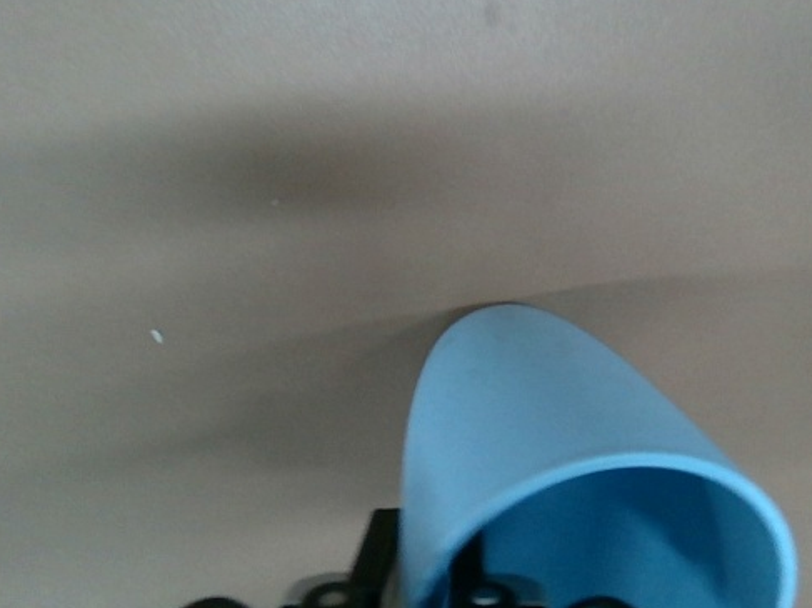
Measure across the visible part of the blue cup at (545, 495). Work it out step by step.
Actual span ≈ 7.6 cm
Edge pixels: (402, 504), (755, 483)
Apparent span = √((755 - 402)² + (504 - 483)²) = 354 px
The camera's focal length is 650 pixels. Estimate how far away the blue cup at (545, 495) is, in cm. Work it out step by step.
Distance from the camera = focal length × actual span / apparent span = 650 × 7.6 / 354 = 14.0 cm
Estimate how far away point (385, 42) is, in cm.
17.7
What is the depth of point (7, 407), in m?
0.206
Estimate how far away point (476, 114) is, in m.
0.187
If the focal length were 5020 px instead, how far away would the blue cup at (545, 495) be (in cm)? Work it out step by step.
Distance from the camera = focal length × actual span / apparent span = 5020 × 7.6 / 354 = 107.8 cm
